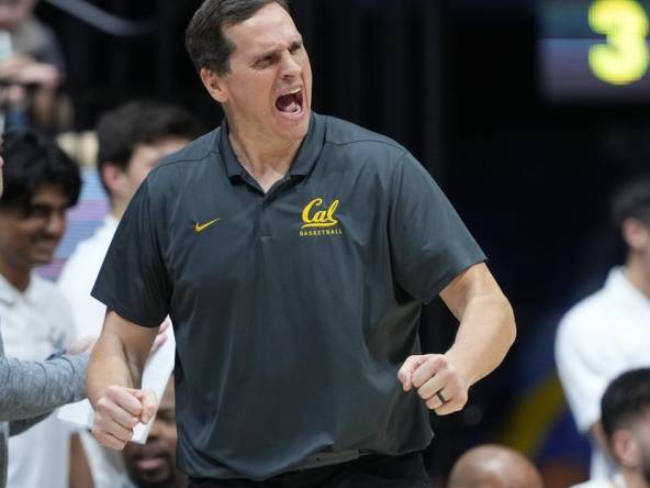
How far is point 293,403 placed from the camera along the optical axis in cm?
761

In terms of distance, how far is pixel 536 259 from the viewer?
18.0 metres

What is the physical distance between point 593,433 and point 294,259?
5521mm

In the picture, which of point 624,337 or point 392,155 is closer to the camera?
point 392,155

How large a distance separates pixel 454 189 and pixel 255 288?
34.2 feet

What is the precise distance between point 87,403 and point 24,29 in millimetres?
6560

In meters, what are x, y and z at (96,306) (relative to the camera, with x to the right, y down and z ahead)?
(-0.74, 0.20, 11.42)

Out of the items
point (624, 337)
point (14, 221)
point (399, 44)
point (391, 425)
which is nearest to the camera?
point (391, 425)

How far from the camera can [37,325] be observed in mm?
11035

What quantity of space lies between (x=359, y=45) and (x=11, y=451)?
17.4ft

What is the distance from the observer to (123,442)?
7561 mm

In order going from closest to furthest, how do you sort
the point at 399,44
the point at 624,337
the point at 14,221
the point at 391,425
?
1. the point at 391,425
2. the point at 14,221
3. the point at 624,337
4. the point at 399,44

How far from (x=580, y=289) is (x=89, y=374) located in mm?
9862

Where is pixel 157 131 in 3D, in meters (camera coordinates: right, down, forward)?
(-0.57, -0.39, 12.15)

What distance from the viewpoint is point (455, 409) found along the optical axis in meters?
7.30

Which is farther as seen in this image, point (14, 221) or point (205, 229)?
point (14, 221)

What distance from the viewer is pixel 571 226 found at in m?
17.9

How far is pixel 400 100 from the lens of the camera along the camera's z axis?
15611mm

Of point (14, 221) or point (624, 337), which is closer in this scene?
point (14, 221)

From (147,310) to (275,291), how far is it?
516 millimetres

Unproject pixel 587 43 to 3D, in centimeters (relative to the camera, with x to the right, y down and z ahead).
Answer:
(110, -84, 1484)

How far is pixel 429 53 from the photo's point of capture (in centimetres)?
1572

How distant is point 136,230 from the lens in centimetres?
806
